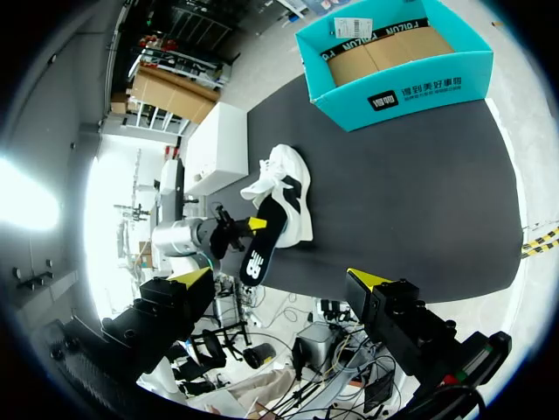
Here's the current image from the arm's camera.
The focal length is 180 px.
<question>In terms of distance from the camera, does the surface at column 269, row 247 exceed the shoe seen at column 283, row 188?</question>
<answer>No</answer>
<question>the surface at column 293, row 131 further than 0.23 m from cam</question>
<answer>Yes</answer>
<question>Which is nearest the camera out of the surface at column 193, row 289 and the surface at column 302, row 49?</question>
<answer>The surface at column 193, row 289</answer>
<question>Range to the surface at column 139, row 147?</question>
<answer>3.980 m</answer>
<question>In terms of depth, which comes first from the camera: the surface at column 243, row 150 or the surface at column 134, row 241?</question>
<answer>The surface at column 243, row 150</answer>
